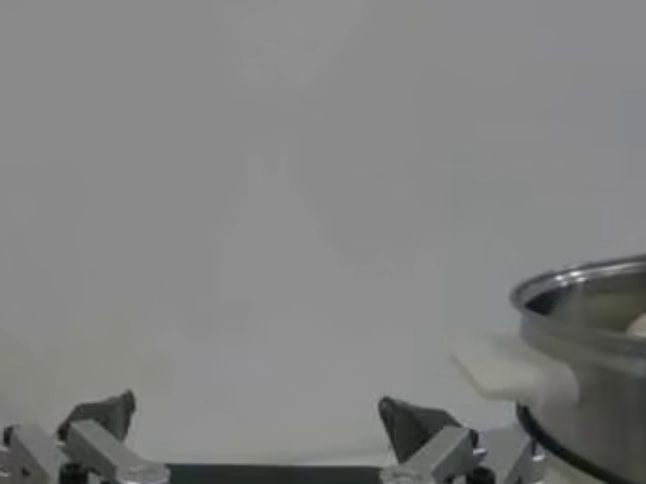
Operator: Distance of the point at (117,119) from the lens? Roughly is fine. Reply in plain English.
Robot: The estimated depth of the point at (117,119) from the camera is 26 inches.
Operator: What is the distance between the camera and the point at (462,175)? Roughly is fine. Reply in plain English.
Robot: The camera sees the point at (462,175) at a depth of 27 inches.
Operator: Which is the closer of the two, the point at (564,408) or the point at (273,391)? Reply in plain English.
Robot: Looking at the point at (564,408) and the point at (273,391), what sits nearer the lens is the point at (564,408).
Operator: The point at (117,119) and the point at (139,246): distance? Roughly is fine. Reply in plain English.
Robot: The actual distance between the point at (117,119) and the point at (139,246) is close to 6 inches.
